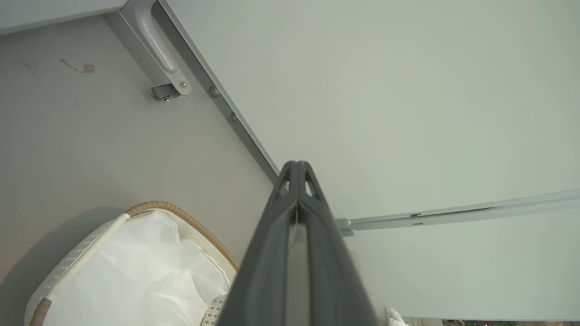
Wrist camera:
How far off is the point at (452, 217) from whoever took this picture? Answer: Roughly 30.0 in.
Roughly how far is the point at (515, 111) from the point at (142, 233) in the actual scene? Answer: Roughly 32.3 in.
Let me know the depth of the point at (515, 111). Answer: Roughly 19.4 in.
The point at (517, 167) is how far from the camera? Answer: Roughly 23.0 in.
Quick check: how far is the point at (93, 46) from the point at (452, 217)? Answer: Roughly 44.0 in.
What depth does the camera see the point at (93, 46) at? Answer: Roughly 17.1 in.
